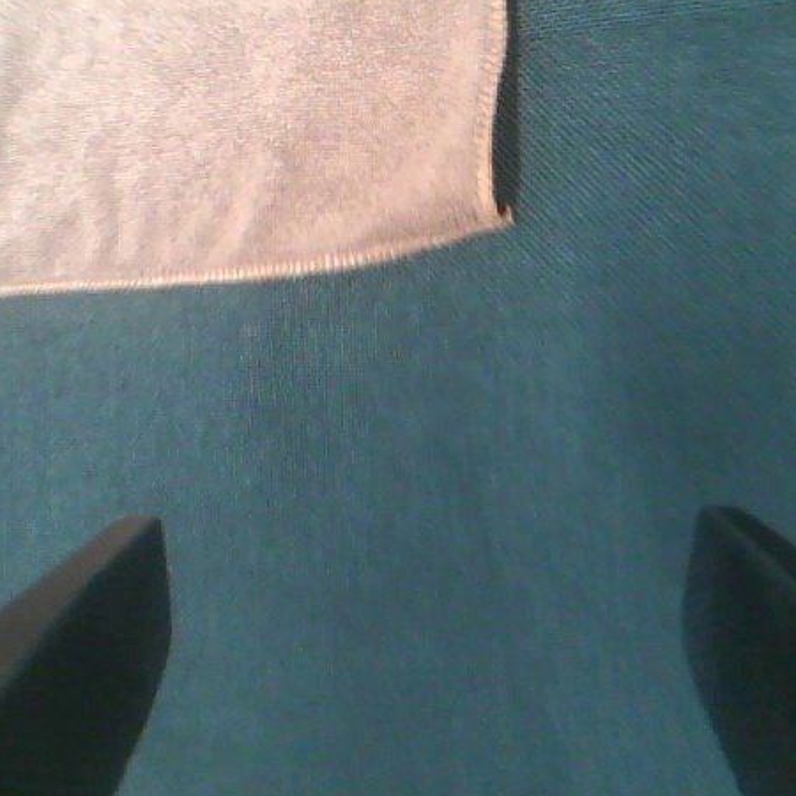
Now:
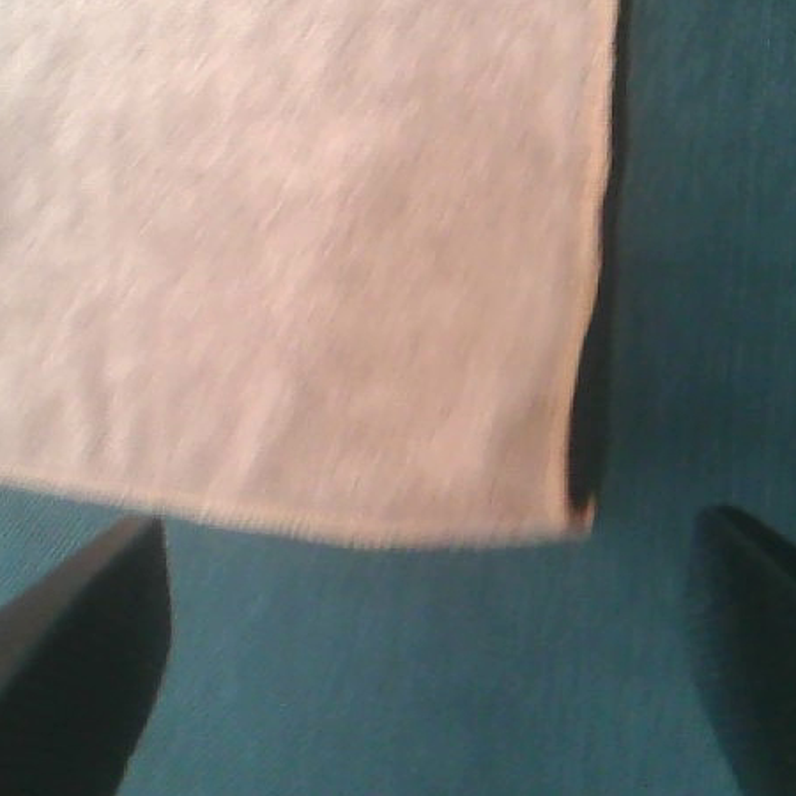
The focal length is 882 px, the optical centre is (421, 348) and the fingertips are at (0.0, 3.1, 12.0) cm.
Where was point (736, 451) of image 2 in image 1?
[608, 154]
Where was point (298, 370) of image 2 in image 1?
[281, 150]
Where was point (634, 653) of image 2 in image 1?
[545, 316]
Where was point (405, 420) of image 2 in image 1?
[370, 170]
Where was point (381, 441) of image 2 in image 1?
[351, 190]
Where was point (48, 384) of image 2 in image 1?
[64, 201]
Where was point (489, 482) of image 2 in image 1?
[436, 198]
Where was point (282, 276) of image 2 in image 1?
[265, 83]
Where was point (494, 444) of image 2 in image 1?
[438, 170]
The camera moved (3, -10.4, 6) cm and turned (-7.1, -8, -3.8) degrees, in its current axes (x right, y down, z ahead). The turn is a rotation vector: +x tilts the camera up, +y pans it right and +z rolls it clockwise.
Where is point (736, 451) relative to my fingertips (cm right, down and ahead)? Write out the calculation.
Same point in image 1: (608, 154)
Lens distortion: small
Corrected for the turn = (608, 154) rotated by (7.1, 8, 3.8) degrees = (769, 43)
Shift in y = 43 - 451 = -408 px
Pixels from centre = 43 - 348 = -305 px
Depth = (focal length * move down - pixels from centre * move ahead) / shift = (882 * (-10.4) - (-305) * 6) / (-408) = (-9172.8 - (-1830)) / (-408) = -7342.8 / (-408) = 18.0 cm
Right of the camera = (x - centre x) * depth / focal length = (736 - 421) * 18.0 / 882 = 6.4 cm
Down from the camera = (y - centre y) * depth / focal length = (451 - 348) * 18.0 / 882 = 2.1 cm
Offset = (right, down, depth) - fingertips = (6.4, 2.1, 18.0) - (0.0, 3.1, 12.0) = (6.4, -1.0, 6.0) cm
Would the fingertips close on that exact spot? no
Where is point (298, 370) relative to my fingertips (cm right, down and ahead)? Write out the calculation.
Same point in image 1: (281, 150)
Lens distortion: small
Corrected for the turn = (281, 150) rotated by (7.1, 8, 3.8) degrees = (420, 29)
Shift in y = 29 - 370 = -341 px
Pixels from centre = 29 - 348 = -319 px
Depth = (focal length * move down - pixels from centre * move ahead) / shift = (882 * (-10.4) - (-319) * 6) / (-341) = (-9172.8 - (-1914)) / (-341) = -7258.8 / (-341) = 21.3 cm
Right of the camera = (x - centre x) * depth / focal length = (298 - 421) * 21.3 / 882 = -3.0 cm
Down from the camera = (y - centre y) * depth / focal length = (370 - 348) * 21.3 / 882 = 0.5 cm
Offset = (right, down, depth) - fingertips = (-3.0, 0.5, 21.3) - (0.0, 3.1, 12.0) = (-3.0, -2.6, 9.3) cm
Would the fingertips close on that exact spot? no
